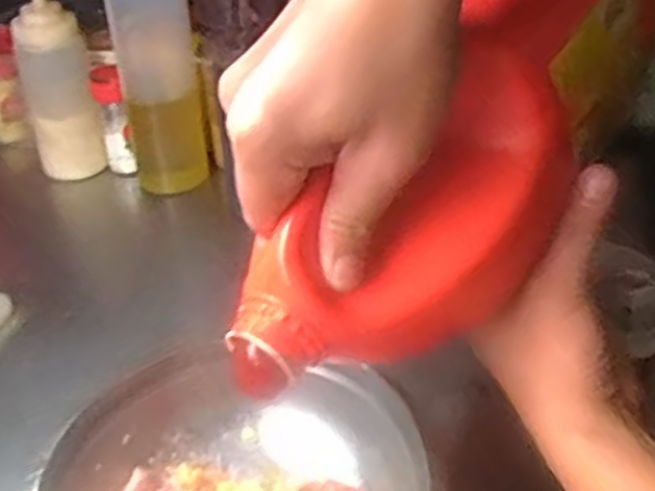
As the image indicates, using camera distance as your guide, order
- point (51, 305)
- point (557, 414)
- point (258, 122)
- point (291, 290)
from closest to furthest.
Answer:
point (258, 122) → point (291, 290) → point (557, 414) → point (51, 305)

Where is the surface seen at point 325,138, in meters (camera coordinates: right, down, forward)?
(-0.001, -0.039, 0.290)

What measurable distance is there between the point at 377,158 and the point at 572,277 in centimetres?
13.1

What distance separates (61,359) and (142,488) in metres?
0.155

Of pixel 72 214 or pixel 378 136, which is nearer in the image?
pixel 378 136

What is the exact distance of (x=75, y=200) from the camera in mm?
819

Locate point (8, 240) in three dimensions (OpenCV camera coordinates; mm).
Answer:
(-316, -5, 781)

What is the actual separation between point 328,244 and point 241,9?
37.2 cm

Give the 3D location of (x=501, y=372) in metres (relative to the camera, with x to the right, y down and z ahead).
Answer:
(0.083, 0.061, 0.381)

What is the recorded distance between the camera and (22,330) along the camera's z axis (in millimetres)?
592

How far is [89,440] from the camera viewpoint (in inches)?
17.07

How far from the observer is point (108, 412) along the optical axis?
1.456ft

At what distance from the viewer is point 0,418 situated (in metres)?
0.522

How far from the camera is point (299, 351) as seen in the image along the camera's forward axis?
32.6cm

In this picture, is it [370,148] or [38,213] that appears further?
[38,213]

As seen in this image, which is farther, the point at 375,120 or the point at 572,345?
the point at 572,345

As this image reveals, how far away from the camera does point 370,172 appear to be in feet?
0.991

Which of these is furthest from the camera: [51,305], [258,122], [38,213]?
[38,213]

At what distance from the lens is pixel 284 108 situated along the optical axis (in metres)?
0.279

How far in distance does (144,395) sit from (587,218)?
0.263m

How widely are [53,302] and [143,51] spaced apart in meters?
0.254

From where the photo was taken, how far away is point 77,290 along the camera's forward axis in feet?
2.082

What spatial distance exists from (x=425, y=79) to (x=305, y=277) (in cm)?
9.3
